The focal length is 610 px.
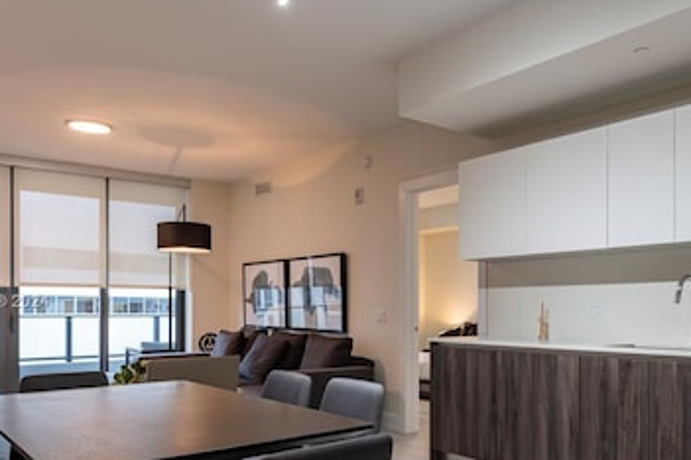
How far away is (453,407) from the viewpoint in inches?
161

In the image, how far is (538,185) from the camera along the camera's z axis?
3.89 metres

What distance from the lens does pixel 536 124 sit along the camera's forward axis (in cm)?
430

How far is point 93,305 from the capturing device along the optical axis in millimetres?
7579

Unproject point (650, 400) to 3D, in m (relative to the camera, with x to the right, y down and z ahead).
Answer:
(1.58, 0.88, 2.92)

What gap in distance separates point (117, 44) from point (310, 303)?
10.9 ft

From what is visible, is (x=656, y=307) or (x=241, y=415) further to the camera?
(x=656, y=307)

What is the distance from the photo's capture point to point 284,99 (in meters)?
5.11

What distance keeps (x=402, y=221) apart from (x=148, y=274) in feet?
12.6

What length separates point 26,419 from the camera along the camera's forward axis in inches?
89.3

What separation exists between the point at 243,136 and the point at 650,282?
407cm

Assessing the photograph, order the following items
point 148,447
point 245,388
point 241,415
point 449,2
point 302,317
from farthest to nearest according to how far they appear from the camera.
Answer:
point 302,317
point 245,388
point 449,2
point 241,415
point 148,447

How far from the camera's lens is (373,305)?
229 inches

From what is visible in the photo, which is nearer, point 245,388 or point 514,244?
point 514,244

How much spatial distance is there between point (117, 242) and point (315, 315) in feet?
9.07

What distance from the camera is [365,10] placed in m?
3.58

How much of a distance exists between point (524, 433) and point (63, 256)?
579 centimetres

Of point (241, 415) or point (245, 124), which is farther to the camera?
point (245, 124)

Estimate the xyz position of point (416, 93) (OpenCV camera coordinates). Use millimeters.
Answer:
(478, -874, 4078)

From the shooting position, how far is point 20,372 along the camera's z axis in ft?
23.8

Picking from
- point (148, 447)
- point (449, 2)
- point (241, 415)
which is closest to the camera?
point (148, 447)

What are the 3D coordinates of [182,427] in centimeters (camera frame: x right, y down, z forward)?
(-54, 66, 206)

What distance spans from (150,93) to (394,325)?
272cm
